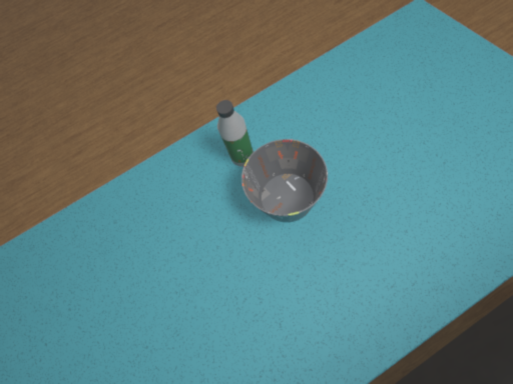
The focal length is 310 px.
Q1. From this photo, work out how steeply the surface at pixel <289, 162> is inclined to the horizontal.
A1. Approx. 78 degrees.

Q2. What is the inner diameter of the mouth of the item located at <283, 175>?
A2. Approx. 148 millimetres.

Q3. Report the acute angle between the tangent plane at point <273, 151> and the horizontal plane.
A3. Approx. 78 degrees.

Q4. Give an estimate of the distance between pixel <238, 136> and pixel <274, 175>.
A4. Approx. 119 millimetres.

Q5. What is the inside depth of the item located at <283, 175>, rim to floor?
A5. Approx. 97 millimetres.

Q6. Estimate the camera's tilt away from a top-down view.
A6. Approx. 26 degrees.

